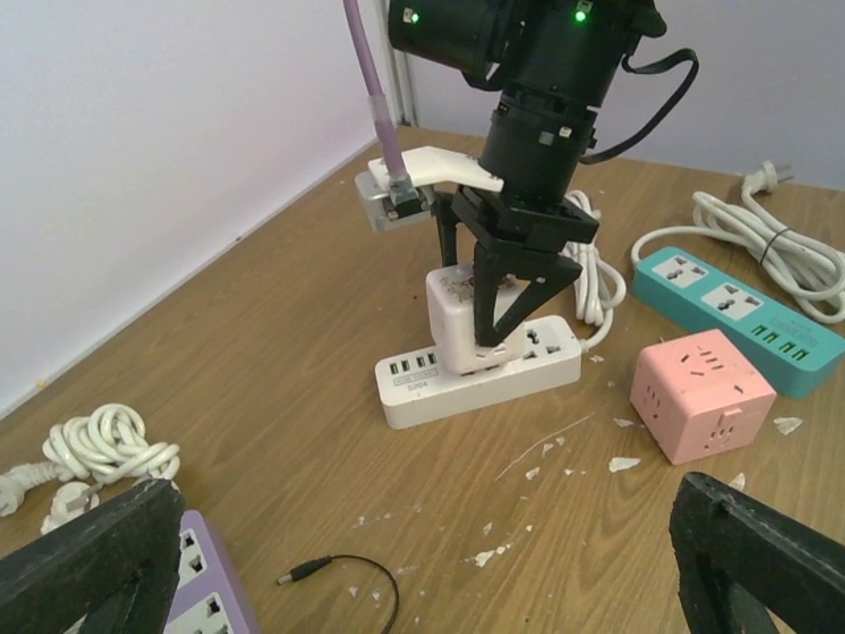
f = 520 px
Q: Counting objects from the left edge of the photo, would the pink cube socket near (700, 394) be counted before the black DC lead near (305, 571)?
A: No
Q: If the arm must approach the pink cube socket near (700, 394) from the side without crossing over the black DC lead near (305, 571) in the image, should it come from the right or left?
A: Right
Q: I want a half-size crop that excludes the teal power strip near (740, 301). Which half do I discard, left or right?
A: Right
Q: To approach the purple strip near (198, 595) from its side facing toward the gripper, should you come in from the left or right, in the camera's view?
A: Right
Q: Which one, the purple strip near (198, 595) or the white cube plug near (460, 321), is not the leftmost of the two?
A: The white cube plug
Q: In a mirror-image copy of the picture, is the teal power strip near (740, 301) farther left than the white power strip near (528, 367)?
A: Yes
